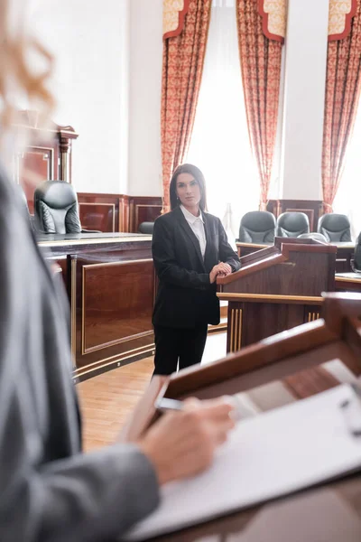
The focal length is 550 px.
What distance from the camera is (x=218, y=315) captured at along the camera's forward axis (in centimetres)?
278

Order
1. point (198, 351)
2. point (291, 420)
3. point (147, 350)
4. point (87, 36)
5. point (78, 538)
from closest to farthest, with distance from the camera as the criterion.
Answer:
point (78, 538), point (291, 420), point (198, 351), point (147, 350), point (87, 36)

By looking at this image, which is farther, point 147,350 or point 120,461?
point 147,350

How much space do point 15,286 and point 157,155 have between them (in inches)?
338

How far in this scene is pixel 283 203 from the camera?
8.45m

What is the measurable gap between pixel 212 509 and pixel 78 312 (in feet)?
11.1

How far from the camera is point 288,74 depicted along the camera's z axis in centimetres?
825

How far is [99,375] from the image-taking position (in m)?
4.04

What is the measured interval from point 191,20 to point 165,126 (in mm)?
1610

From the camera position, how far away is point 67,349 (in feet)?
1.77

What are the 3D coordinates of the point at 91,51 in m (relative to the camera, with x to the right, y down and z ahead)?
(-1.27, -3.12, 7.86)

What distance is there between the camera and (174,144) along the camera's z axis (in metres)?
8.57

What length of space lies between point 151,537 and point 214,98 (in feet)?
28.5

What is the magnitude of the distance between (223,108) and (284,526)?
28.3ft

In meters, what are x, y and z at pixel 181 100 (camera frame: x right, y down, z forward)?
(0.02, -2.62, 8.48)

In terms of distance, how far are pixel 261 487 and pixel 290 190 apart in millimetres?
8241

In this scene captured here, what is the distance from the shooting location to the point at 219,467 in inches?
20.1

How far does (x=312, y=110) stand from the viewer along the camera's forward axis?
828 cm

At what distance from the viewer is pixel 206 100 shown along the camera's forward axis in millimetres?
8633

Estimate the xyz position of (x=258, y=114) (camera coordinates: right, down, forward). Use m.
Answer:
(1.19, -2.39, 8.40)

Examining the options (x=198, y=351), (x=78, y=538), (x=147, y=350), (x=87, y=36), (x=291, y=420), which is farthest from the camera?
(x=87, y=36)

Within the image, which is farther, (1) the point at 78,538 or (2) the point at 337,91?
(2) the point at 337,91
